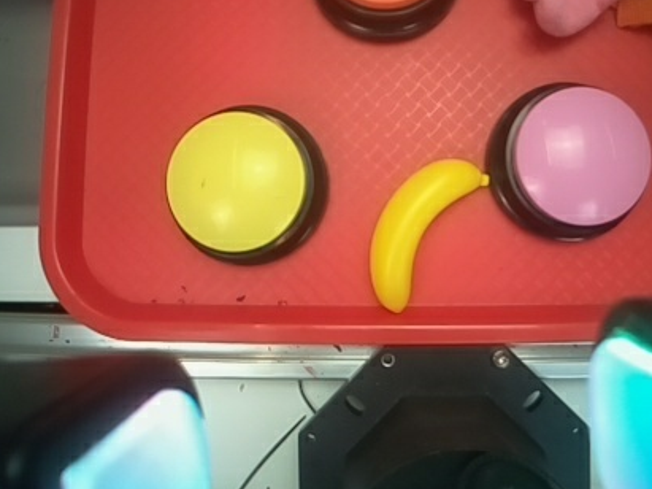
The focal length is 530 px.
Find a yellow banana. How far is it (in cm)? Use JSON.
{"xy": [413, 234], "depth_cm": 27.8}
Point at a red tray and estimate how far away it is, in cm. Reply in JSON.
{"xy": [159, 16], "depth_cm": 30.0}
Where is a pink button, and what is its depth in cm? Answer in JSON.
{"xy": [578, 156], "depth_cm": 26.2}
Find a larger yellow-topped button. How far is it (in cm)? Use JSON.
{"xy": [238, 181], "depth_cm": 25.9}
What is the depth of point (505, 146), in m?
0.274
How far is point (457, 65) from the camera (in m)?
0.303
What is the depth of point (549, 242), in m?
0.297
